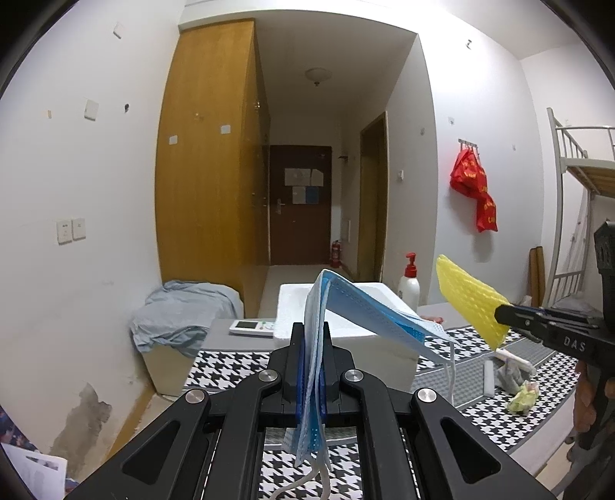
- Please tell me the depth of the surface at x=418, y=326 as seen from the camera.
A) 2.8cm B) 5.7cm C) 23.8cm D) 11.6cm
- D
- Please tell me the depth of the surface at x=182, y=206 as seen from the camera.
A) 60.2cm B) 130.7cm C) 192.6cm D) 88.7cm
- B
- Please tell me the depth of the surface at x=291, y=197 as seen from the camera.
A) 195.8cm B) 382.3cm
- B
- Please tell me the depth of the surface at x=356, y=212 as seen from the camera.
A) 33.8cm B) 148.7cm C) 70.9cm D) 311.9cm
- D
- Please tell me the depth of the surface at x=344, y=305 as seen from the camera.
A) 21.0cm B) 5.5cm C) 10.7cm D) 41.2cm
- C
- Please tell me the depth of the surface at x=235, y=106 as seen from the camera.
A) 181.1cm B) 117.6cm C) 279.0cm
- B
